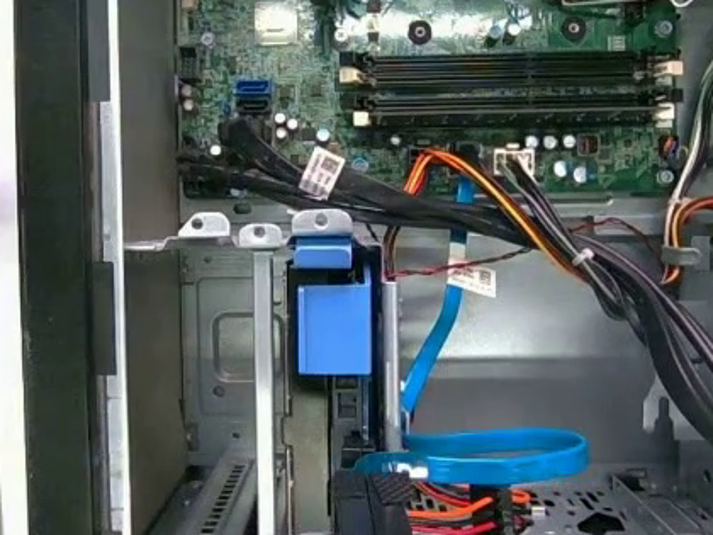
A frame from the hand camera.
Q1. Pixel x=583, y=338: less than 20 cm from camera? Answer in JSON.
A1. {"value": false}

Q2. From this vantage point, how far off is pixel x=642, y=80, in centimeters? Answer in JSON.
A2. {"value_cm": 32.2}

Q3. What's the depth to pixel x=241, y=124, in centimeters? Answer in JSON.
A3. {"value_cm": 28.4}

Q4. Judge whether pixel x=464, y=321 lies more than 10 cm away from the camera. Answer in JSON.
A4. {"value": true}

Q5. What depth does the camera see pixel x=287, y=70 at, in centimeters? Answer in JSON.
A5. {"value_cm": 33.0}

